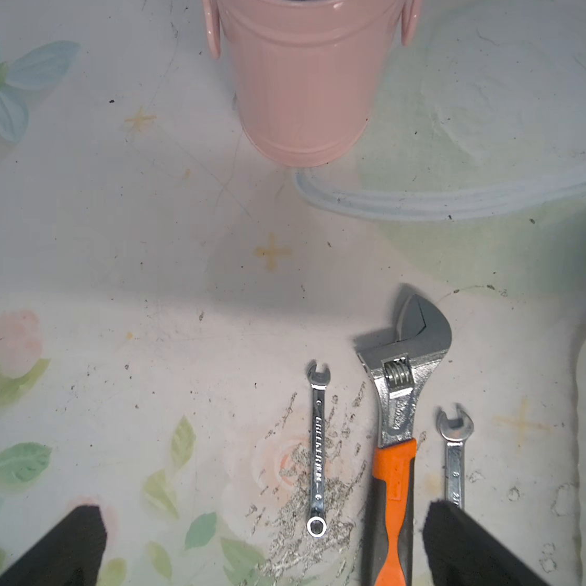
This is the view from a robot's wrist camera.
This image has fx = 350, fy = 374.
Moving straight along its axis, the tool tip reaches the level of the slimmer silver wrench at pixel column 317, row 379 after 0.12 m.
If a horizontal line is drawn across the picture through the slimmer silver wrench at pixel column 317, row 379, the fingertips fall below it.
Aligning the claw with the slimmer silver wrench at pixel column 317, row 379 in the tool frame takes 0.04 m to the right and 0.05 m down.
